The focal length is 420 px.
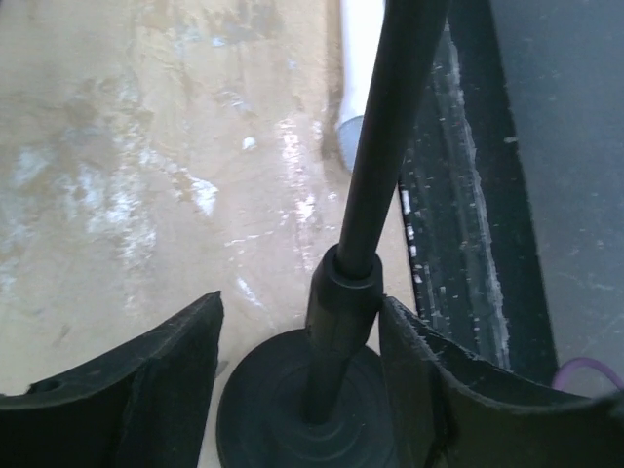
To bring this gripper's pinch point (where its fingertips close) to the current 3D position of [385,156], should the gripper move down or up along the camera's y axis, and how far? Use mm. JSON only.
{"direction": "up", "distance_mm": 45}

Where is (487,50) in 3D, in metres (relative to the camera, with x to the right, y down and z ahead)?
(0.151, -0.157, 0.353)

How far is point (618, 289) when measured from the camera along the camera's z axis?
34.5 cm

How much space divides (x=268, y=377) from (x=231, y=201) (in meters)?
0.115

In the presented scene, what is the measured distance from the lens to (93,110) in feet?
0.875

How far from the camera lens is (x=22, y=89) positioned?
0.258 meters

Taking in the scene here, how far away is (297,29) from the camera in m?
0.316

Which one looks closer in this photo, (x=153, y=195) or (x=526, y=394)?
(x=526, y=394)

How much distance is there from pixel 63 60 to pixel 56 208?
3.76 inches

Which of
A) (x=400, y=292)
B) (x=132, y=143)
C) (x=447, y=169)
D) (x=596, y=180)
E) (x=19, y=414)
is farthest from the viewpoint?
(x=596, y=180)

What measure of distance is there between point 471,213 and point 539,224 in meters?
0.064

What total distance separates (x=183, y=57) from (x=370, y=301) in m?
0.233

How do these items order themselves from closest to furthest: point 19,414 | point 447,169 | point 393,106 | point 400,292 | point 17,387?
point 19,414
point 393,106
point 17,387
point 400,292
point 447,169

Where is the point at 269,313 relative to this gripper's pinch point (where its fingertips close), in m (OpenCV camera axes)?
(-0.023, 0.026, 0.126)

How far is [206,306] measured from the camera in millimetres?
128

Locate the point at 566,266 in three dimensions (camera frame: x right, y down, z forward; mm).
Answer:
(209, 27, 335)

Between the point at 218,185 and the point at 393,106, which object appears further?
the point at 218,185

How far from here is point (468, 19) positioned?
1.161ft

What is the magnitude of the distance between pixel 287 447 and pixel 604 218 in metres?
0.323

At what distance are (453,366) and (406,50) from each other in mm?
67

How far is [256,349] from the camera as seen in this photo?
25.7cm

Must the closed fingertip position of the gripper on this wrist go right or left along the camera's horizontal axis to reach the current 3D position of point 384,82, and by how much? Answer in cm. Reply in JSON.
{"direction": "right", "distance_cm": 2.1}

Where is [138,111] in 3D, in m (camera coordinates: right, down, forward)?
(-0.112, -0.079, 0.274)

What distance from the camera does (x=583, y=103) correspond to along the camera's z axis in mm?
372

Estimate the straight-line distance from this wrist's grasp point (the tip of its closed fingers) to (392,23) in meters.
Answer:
0.095

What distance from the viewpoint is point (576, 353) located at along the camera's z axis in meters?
0.323

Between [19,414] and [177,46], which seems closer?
[19,414]
